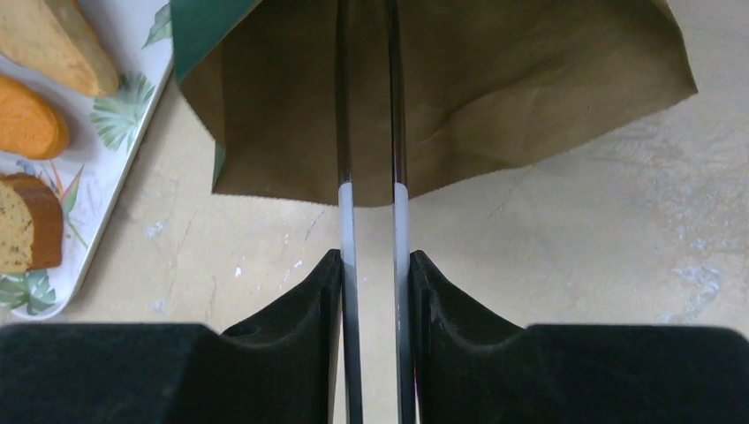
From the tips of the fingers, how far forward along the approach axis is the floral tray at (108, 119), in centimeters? The floral tray at (108, 119) is 19.0 cm ahead.
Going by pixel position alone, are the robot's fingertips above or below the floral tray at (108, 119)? The robot's fingertips appear below the floral tray at (108, 119) in the 2D image.
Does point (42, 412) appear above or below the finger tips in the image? Point (42, 412) appears below the finger tips in the image.
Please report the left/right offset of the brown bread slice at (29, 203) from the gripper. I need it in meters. That's 0.298 m to the left.
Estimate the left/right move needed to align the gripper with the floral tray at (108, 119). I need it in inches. Estimate: 9.3 in to the left.
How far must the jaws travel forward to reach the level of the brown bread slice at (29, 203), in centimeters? About 12.8 cm.
